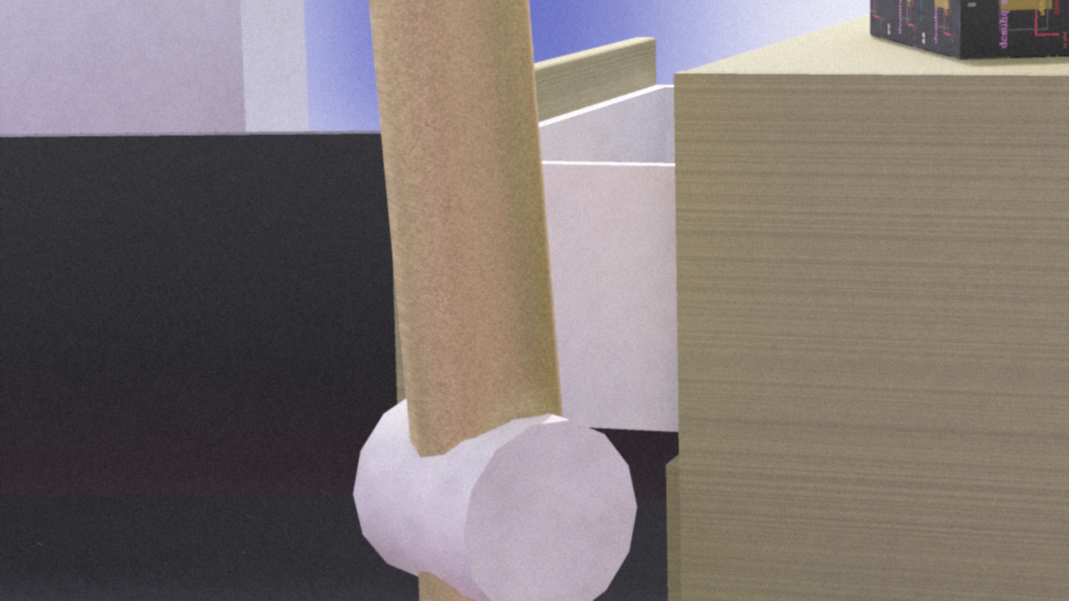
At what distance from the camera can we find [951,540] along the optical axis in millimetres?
1186

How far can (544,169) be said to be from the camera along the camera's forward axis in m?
1.240

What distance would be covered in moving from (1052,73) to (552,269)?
0.245 metres

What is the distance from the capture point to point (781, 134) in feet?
3.874

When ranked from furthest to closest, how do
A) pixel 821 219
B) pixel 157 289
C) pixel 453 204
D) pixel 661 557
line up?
pixel 157 289
pixel 661 557
pixel 821 219
pixel 453 204

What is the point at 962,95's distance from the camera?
1.153 m

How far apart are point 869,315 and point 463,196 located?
200mm

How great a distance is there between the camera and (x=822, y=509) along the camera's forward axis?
120.3 centimetres

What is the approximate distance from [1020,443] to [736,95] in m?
0.193

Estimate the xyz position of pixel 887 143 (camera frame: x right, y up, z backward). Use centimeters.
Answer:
(15.1, 6.7, -116.6)

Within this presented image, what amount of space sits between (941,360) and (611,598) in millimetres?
482

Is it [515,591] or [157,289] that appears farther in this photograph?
[157,289]

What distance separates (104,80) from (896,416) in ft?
9.282

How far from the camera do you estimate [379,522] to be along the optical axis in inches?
45.48

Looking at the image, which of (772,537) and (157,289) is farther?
(157,289)

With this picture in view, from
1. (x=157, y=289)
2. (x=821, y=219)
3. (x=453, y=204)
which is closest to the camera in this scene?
(x=453, y=204)

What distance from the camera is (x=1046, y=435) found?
1.164 m

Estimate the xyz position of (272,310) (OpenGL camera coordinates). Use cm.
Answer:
(-19.3, -0.7, -202.0)

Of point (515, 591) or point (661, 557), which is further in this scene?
point (661, 557)

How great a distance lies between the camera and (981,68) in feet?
3.887

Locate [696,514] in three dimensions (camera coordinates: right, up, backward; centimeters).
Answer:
(7.3, -9.6, -122.2)

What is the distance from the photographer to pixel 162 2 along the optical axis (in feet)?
12.644

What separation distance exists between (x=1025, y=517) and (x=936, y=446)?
0.048m
